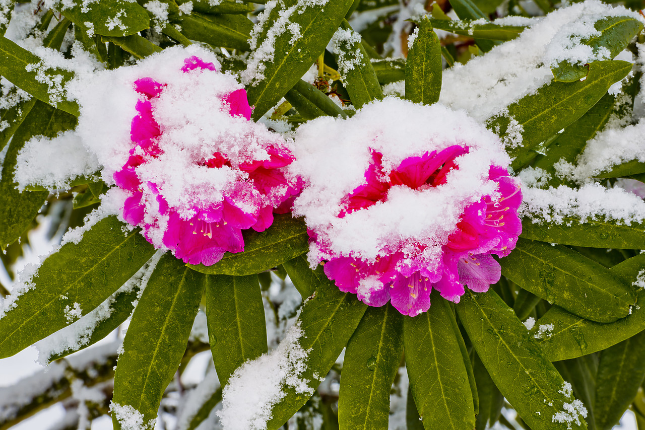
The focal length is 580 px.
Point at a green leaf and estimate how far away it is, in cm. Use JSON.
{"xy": [555, 108], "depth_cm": 37.6}
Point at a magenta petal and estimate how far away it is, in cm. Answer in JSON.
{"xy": [411, 294], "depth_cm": 36.7}
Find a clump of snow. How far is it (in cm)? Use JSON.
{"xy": [402, 203], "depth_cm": 34.2}
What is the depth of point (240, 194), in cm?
35.3
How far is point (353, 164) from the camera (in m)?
0.349
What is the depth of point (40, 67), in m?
0.383
